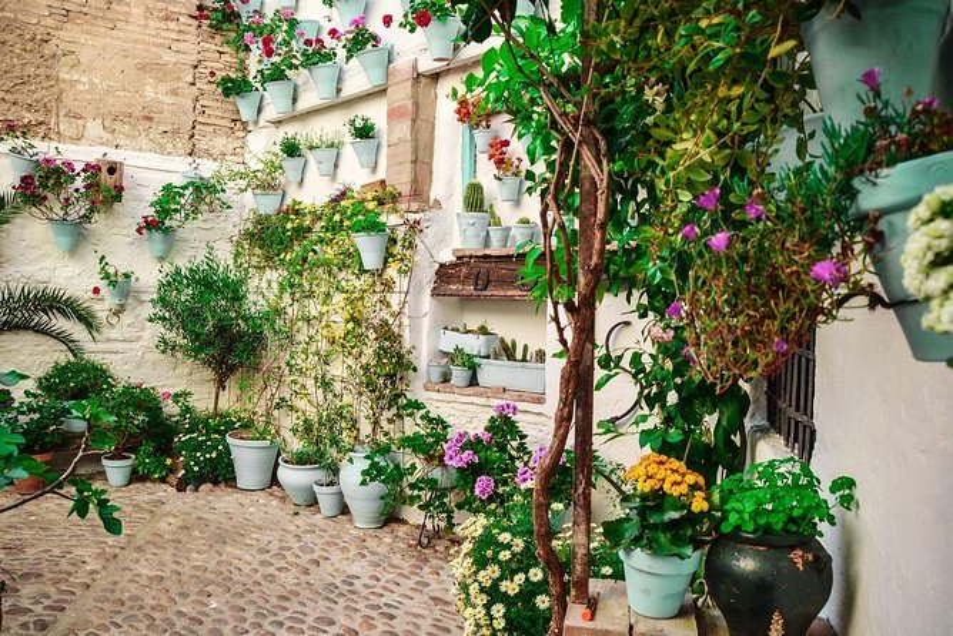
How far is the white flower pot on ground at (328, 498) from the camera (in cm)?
573.4
